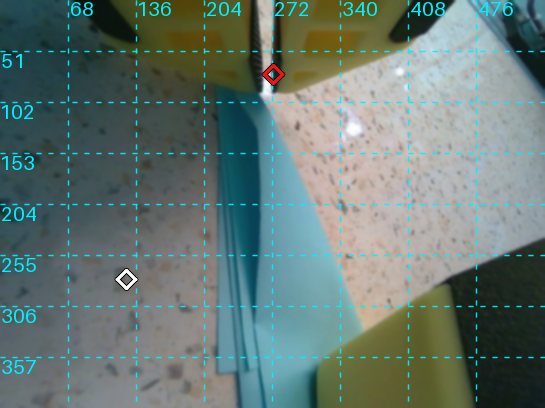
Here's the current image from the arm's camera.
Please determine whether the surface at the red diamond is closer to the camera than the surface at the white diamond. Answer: No.
